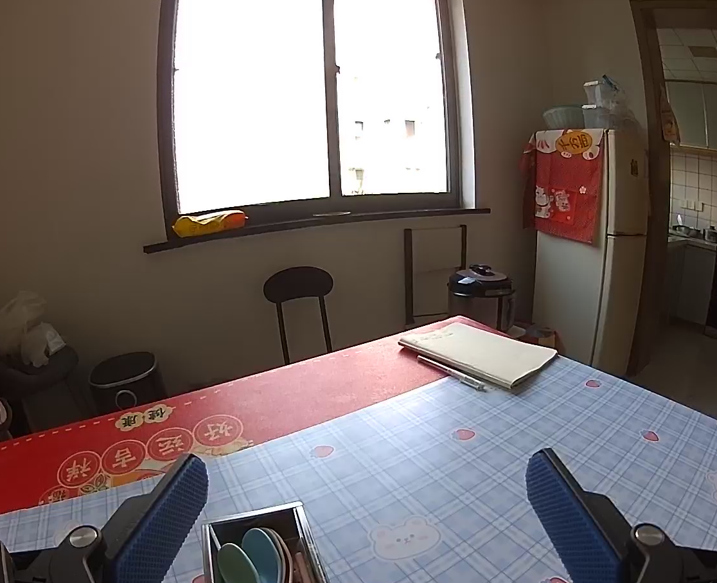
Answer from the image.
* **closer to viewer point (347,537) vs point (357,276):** point (347,537)
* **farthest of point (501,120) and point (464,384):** point (501,120)
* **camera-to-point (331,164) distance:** 160.9 centimeters
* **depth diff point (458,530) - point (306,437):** -16.9 centimeters
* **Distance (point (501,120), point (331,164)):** 98.4 centimeters
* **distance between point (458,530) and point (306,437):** 23.9 centimeters
